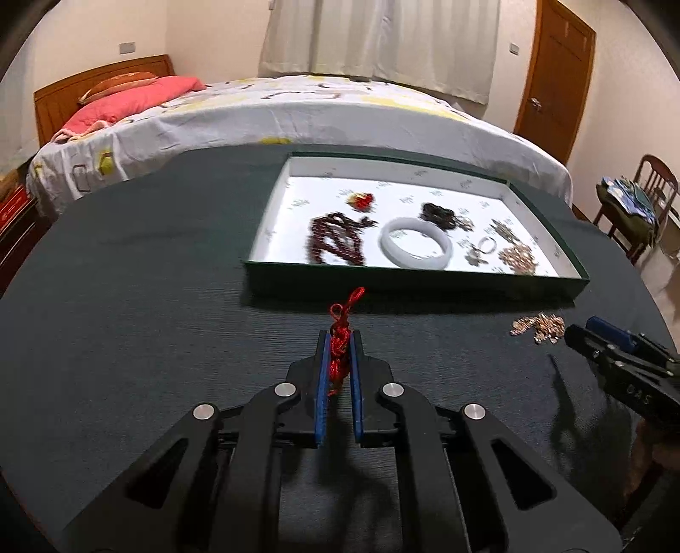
The estimated distance from the red knotted charm at (340, 345) to the tray at (407, 282) is 7.4 centimeters.
Of the tray at (407, 282) and the red knotted charm at (340, 345), the one farther from the camera is the tray.
The estimated depth of the spot at pixel (506, 376) from the camera is 14.7 centimeters.
Of the spot at pixel (327, 306) and the spot at pixel (534, 223), the one in front from the camera's view is the spot at pixel (327, 306).
Comparing how far the spot at pixel (336, 61) and the spot at pixel (323, 494) are from the camera, the farther is the spot at pixel (336, 61).
The camera sees the spot at pixel (190, 114) at a depth of 46.7 centimeters.
The spot at pixel (392, 339) appears at a camera distance of 16.6 centimeters.
